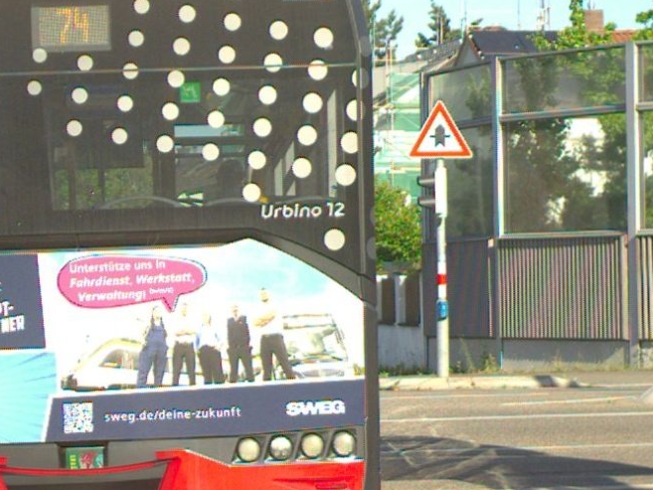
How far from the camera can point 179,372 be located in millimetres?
14066

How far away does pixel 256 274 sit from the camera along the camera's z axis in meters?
14.1

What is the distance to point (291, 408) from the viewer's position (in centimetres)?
1408

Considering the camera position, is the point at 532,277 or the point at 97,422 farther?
the point at 532,277

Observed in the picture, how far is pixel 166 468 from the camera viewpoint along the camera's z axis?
14.1 m

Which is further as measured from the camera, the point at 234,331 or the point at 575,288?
the point at 575,288

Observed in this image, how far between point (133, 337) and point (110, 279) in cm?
26

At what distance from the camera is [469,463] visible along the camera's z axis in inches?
908

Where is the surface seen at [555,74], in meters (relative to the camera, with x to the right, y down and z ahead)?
(3.94, -2.93, 58.94)

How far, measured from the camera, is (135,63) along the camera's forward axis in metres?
14.0

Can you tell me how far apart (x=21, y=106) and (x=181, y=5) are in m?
0.78

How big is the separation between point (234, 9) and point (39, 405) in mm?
1810

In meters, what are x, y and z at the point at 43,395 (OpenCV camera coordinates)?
(-1.17, 0.61, 14.00)

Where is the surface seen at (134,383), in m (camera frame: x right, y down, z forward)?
(-0.79, 0.56, 14.00)

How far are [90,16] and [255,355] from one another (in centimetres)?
155

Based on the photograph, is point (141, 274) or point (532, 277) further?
point (532, 277)

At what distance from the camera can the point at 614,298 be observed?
2252 inches

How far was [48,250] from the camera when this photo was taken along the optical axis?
1409 cm

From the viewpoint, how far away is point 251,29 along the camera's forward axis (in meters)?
14.0

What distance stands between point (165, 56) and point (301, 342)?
51.2 inches

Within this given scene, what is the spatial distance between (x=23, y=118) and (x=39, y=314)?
80cm
